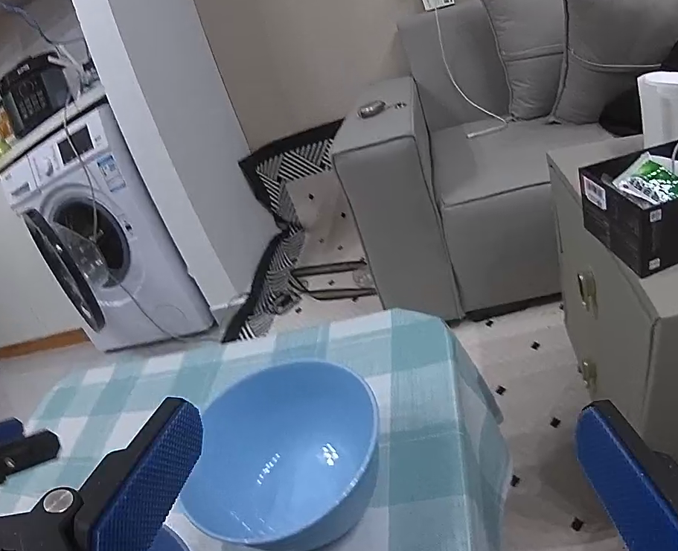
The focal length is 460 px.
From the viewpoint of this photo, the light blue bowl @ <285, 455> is 380 millimetres away.
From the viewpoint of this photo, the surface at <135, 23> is 1123 millimetres away.
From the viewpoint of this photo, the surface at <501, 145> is 1103 millimetres away.
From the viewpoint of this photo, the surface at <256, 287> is 1569 millimetres away.
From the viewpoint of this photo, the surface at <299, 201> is 1848 millimetres away.
